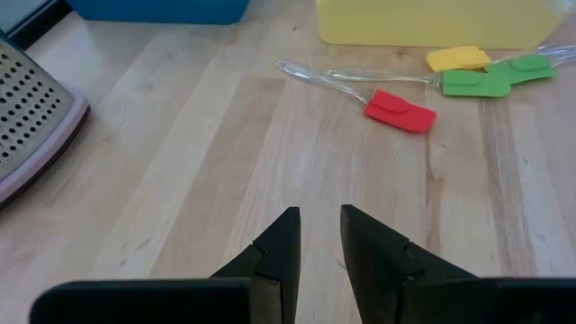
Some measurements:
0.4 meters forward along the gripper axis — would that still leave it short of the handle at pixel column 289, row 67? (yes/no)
no
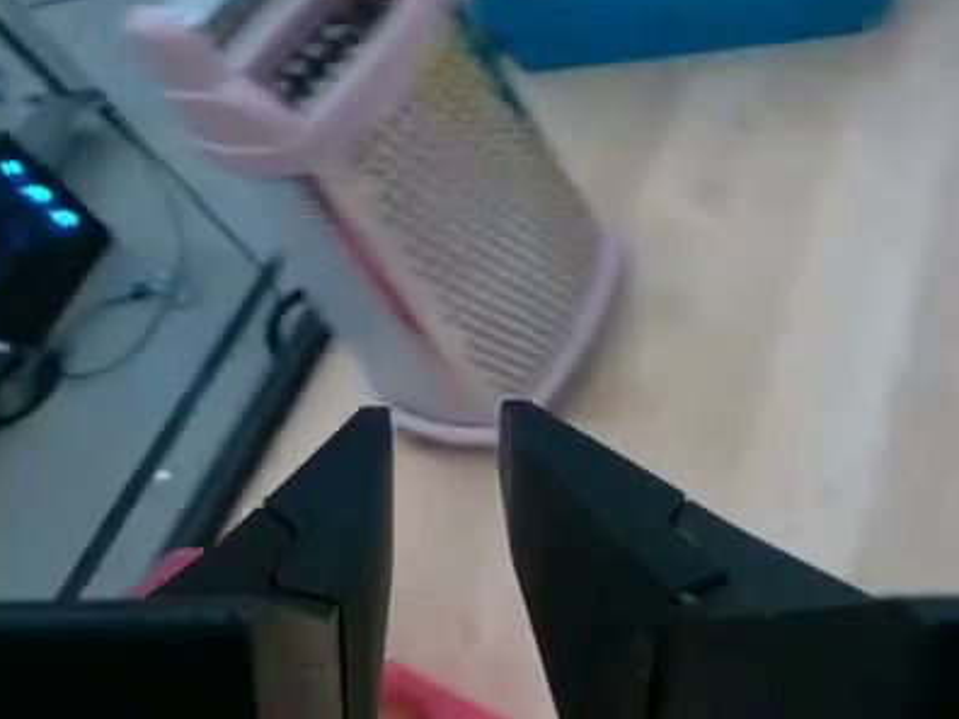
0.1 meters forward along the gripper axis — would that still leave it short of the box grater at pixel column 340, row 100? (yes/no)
yes
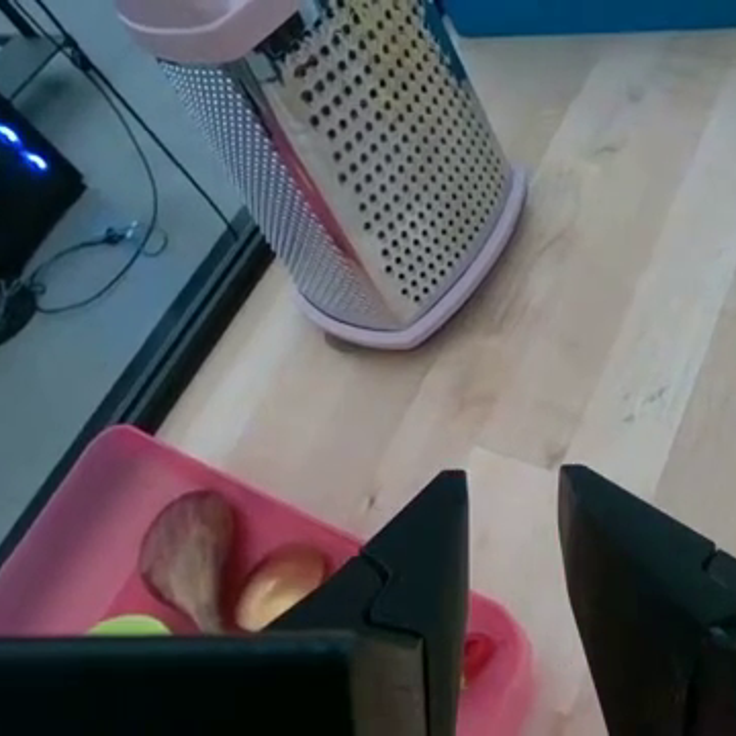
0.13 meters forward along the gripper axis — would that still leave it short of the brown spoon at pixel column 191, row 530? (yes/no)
yes
